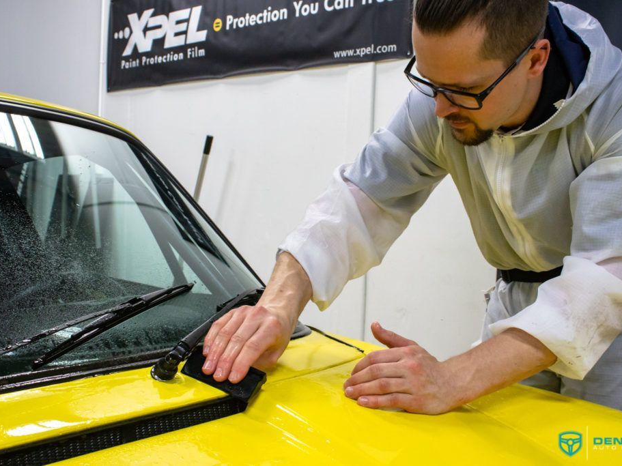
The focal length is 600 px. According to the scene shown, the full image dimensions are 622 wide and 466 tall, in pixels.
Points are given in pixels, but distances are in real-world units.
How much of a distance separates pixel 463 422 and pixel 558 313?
277 mm

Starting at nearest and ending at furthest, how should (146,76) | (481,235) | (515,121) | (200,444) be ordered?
1. (200,444)
2. (515,121)
3. (481,235)
4. (146,76)

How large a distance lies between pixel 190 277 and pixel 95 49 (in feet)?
13.4

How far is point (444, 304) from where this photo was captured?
301cm

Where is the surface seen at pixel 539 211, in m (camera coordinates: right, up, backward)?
(0.50, 0.05, -1.31)

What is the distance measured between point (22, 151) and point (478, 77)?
36.9 inches

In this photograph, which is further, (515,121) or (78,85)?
(78,85)

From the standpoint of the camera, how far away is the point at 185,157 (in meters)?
4.23

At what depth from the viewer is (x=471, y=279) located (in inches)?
115

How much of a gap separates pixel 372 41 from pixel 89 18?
2.75 meters

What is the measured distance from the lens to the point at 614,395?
1399 mm

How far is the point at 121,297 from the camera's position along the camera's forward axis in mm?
1138

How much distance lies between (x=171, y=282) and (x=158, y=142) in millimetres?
3335

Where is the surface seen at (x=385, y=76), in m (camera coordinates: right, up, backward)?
(0.40, 0.83, -3.18)

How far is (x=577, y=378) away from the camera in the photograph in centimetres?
114

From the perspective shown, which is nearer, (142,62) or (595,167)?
(595,167)

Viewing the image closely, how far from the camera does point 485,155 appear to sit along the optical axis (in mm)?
1342

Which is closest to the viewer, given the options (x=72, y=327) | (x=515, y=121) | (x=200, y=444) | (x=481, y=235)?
(x=200, y=444)

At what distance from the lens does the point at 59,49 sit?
5.01 metres

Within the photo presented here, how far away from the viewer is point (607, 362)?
55.7 inches

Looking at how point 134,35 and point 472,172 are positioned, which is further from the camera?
point 134,35

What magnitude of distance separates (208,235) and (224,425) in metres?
0.67

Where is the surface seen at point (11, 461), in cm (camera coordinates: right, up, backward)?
(-36, -28, -72)
